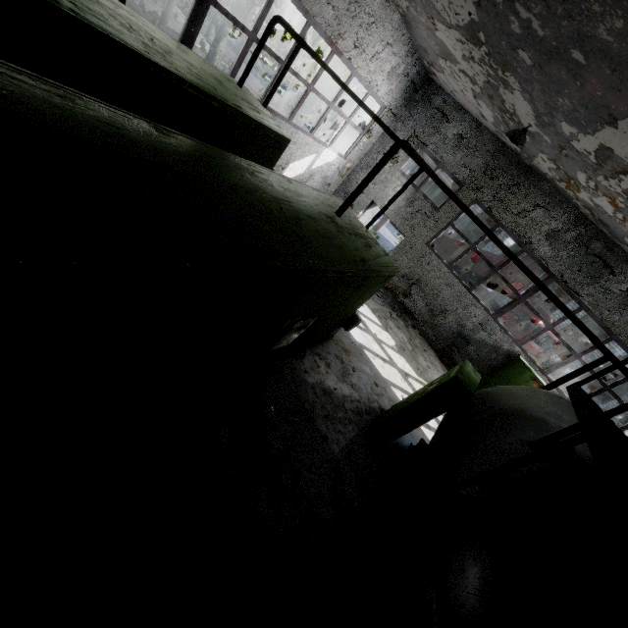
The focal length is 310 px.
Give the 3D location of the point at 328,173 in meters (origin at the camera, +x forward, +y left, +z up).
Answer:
(13.95, -0.63, 6.26)

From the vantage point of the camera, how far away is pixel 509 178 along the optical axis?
11492 mm

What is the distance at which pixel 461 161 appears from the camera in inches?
484

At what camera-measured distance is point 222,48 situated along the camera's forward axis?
28.5 meters

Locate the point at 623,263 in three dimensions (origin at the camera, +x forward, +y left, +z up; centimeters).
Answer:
(1010, -996, 163)

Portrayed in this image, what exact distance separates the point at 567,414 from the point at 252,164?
21.2 ft

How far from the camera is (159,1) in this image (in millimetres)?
23359

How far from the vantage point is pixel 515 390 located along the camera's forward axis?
6.32 meters

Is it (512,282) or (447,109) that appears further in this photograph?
(512,282)

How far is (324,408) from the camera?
6750 millimetres

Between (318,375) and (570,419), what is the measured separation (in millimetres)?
4664

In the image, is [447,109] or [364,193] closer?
[447,109]

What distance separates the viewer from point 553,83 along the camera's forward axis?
19.0 ft

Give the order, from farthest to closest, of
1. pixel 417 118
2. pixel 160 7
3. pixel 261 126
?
pixel 160 7
pixel 417 118
pixel 261 126

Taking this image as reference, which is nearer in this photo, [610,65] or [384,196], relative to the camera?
[610,65]

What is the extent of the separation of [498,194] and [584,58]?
7.75 meters

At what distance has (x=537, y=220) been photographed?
11.2 meters

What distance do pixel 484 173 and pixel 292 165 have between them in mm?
7305

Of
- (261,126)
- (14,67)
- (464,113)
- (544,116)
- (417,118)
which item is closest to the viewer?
(14,67)

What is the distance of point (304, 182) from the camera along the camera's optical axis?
1350cm

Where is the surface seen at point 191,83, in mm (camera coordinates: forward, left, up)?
(5000, 1945, 3664)

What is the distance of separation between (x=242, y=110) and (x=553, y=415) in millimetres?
7748

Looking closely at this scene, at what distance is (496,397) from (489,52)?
7387 millimetres
